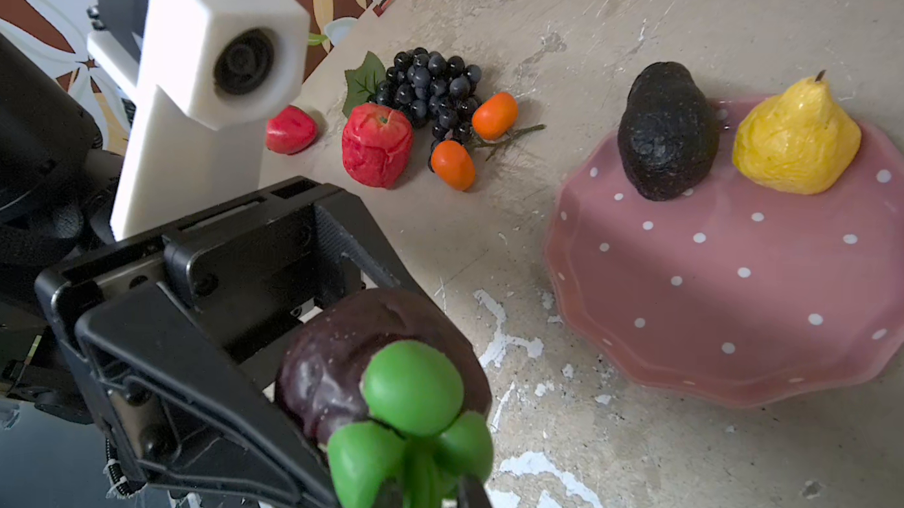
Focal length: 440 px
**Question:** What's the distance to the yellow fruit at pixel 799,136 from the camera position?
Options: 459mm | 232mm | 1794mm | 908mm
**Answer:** 232mm

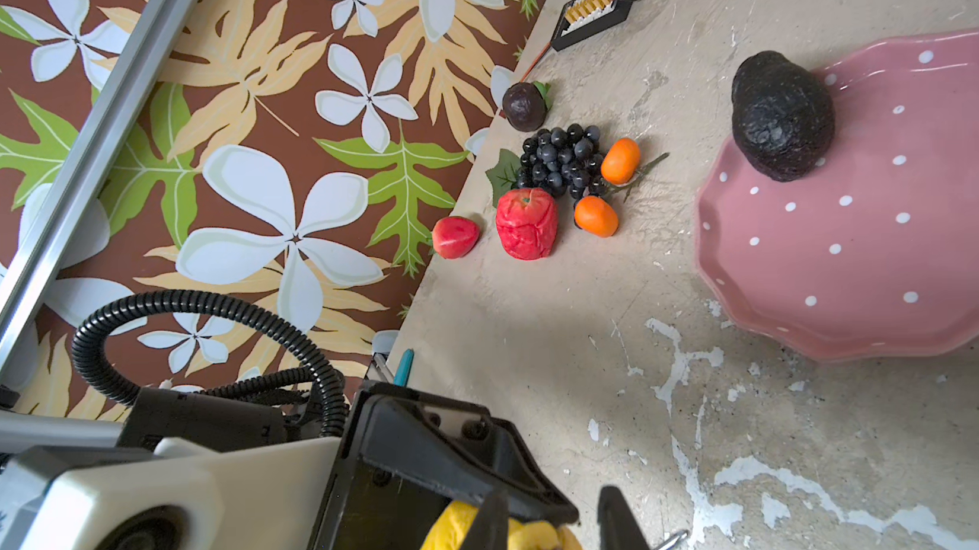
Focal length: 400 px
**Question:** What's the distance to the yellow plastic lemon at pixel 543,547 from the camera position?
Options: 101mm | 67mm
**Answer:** 101mm

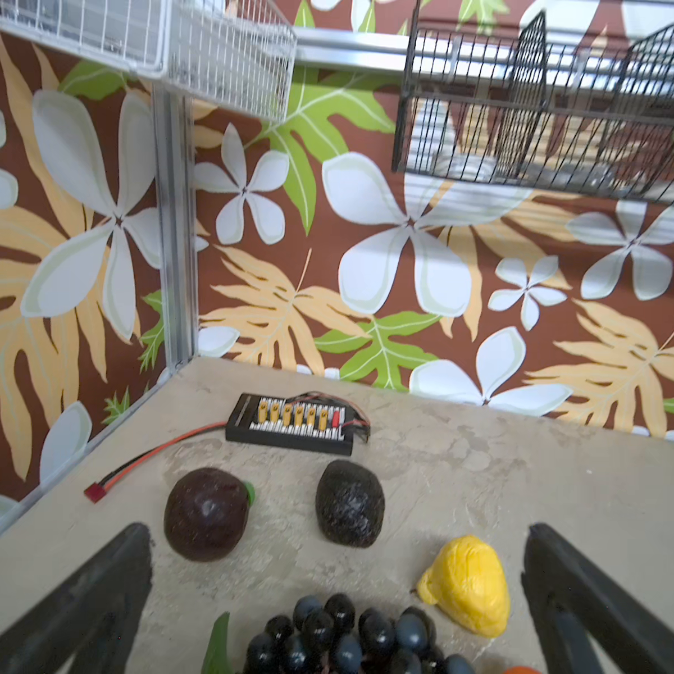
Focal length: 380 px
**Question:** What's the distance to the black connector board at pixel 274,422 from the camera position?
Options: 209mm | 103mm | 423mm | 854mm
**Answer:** 423mm

